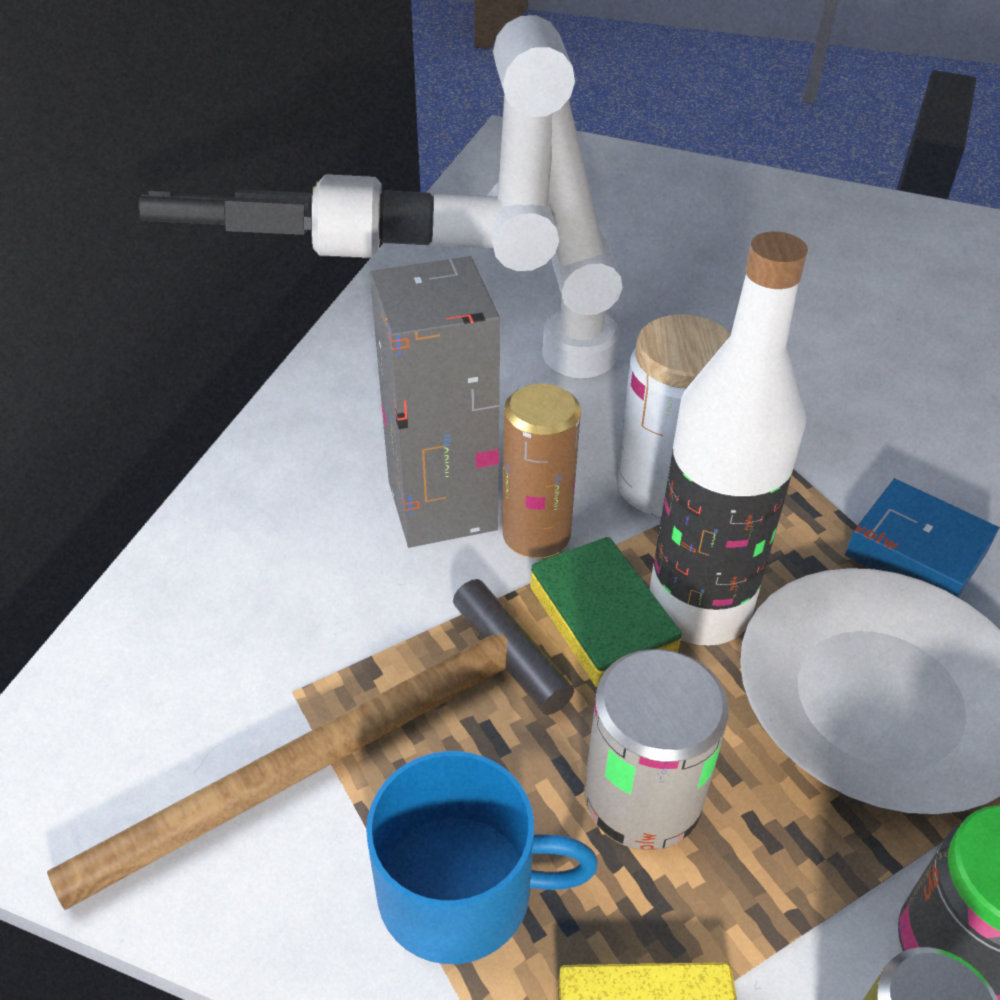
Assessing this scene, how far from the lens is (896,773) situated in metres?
0.687

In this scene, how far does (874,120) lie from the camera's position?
3.363 m

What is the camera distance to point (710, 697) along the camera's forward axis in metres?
0.602

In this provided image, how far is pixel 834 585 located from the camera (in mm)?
779

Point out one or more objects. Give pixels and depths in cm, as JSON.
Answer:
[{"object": "box", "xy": [921, 538], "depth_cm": 79.8}, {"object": "plate", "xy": [879, 688], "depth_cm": 73.5}]

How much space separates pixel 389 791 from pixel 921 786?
33.3 cm

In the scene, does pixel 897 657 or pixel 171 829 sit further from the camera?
pixel 897 657

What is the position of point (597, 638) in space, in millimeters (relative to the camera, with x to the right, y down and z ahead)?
(66, 94, 735)

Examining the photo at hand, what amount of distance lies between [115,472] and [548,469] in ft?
1.446

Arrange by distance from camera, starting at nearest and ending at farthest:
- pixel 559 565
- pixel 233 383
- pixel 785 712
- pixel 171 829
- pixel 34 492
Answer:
pixel 171 829 < pixel 785 712 < pixel 559 565 < pixel 34 492 < pixel 233 383

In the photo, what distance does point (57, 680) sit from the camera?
29.16 inches

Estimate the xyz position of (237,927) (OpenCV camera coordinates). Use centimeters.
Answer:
(-15.1, 24.6, 62.2)

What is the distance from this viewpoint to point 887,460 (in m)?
0.902

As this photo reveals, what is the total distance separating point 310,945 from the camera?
615 mm

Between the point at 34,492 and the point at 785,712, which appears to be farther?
the point at 34,492

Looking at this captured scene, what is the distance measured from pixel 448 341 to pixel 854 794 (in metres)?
0.378

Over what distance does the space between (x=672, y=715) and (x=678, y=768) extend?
0.028 m

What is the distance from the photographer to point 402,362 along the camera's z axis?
27.61 inches
